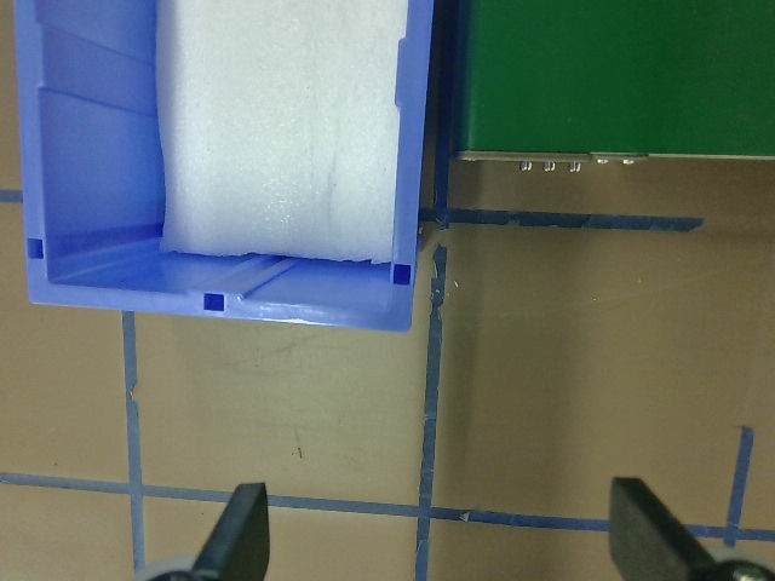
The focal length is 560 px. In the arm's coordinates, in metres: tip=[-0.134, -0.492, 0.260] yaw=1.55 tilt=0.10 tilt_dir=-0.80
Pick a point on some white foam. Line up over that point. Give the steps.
White foam: pixel (279, 111)
Where the gripper would land: (433, 307)
Gap right in the picture ≈ -0.105 m
Gap up in the picture ≈ 0.140 m
Picture right, in the arm's axes = (cos(yaw), sin(yaw)) = (cos(1.55), sin(1.55)) = (0.021, 1.000)
Picture up, in the arm's axes = (-sin(yaw), cos(yaw)) = (-1.000, 0.021)
Move = gap right · picture right + gap up · picture up = -0.105 · (0.021, 1.000) + 0.140 · (-1.000, 0.021) = (-0.142, -0.102) m
New position = tip + move = (-0.134, -0.492) + (-0.142, -0.102) = (-0.276, -0.594) m
Distance to move = √((-0.142)² + (-0.102)²) = 0.175 m
Lined up to begin with (within 0.02 m)? 0.175 ≥ 0.02, so no
